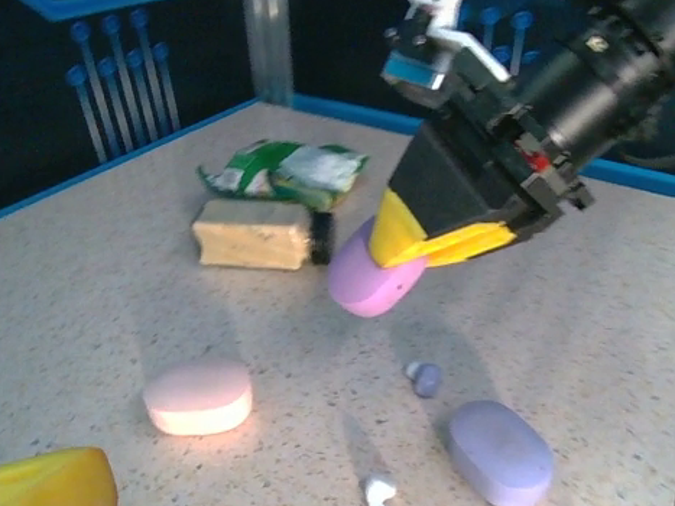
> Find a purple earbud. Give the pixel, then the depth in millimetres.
(424, 379), 331 millimeters
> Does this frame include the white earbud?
yes
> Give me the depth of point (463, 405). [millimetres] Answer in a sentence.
The estimated depth of point (463, 405) from the camera is 298 millimeters.
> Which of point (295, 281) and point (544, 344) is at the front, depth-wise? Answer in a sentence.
Of the two, point (295, 281) and point (544, 344), the one nearest the camera is point (544, 344).
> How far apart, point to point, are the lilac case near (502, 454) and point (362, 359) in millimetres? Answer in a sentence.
The distance of the lilac case near (502, 454) from point (362, 359) is about 121 millimeters.
